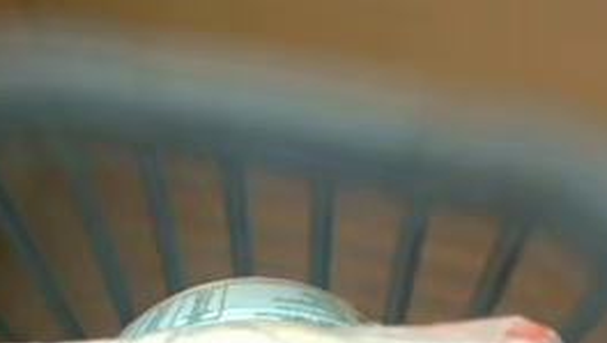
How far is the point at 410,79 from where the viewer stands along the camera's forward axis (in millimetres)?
514

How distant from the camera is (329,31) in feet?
1.64

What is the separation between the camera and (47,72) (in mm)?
247

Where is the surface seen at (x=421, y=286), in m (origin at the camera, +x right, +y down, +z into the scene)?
(0.048, 0.048, 0.306)

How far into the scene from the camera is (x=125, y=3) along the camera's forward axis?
1.725ft

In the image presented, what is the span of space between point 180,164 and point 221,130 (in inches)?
1.10

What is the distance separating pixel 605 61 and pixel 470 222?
0.800 ft

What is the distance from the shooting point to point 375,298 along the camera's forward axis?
322 millimetres

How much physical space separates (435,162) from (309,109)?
4.5 centimetres

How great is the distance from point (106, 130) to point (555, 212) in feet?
0.51

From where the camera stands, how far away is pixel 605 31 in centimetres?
44.7

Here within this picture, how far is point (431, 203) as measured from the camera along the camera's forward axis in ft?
0.87

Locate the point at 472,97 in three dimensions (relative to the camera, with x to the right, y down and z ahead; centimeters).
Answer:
(11.2, -4.8, 51.3)

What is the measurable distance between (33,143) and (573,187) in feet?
0.60

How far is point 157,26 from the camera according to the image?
534mm

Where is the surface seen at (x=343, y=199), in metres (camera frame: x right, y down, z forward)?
(0.014, 0.011, 0.274)

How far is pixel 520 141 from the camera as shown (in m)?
0.24

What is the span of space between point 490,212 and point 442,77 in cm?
25.8
